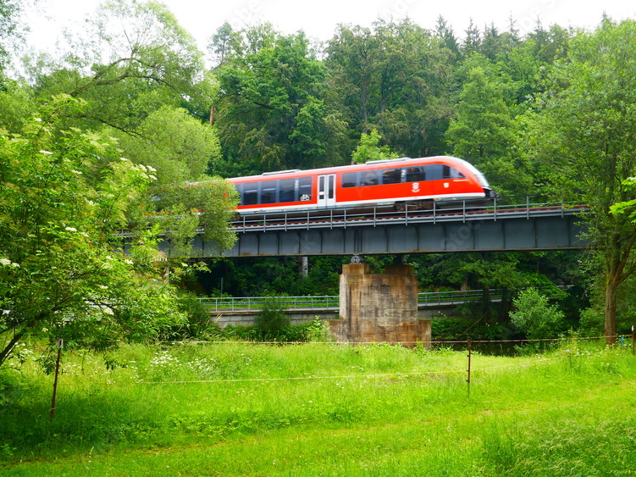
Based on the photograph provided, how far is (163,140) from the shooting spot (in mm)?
26446

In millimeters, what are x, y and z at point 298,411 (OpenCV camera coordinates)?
(-364, 3285, 10591)

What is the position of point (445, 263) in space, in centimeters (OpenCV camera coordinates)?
(1033, 206, 4469)

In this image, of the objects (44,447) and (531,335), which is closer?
(44,447)

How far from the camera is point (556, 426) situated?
8.64 m

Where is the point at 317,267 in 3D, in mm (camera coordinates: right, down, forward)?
(-47, 2462, 47555)

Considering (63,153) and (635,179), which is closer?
(635,179)

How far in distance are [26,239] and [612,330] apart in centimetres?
2014

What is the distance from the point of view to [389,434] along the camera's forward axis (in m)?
9.37

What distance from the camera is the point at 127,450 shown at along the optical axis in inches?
356

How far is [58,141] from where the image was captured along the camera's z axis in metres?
10.4

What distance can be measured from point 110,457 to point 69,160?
498 cm

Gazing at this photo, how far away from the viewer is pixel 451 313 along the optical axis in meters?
40.8

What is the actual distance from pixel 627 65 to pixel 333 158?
32492mm

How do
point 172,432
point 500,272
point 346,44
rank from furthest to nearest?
1. point 346,44
2. point 500,272
3. point 172,432

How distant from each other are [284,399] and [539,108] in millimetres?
18910

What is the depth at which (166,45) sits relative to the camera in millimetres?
25443

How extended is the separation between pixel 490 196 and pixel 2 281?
2415cm

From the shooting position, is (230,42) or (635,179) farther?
(230,42)

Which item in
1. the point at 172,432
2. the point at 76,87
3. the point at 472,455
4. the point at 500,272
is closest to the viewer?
the point at 472,455

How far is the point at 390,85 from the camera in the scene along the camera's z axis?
181 feet

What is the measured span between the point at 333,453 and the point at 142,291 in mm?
4533

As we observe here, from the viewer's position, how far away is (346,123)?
5024 cm
